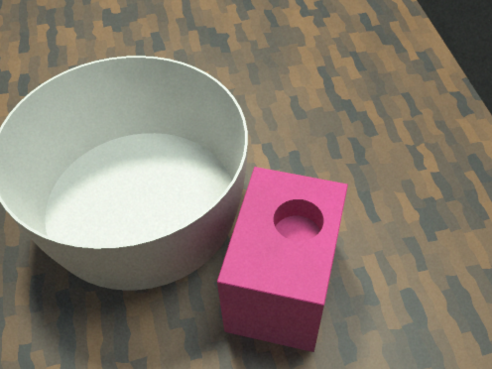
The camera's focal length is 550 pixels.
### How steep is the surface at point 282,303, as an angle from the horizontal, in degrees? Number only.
90

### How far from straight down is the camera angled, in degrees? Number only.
38

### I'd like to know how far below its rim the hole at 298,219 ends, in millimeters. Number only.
19

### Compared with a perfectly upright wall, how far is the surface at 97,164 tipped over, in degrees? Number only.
90

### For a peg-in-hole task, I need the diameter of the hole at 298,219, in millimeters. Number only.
32

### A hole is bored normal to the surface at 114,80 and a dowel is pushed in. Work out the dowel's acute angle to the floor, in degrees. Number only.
5

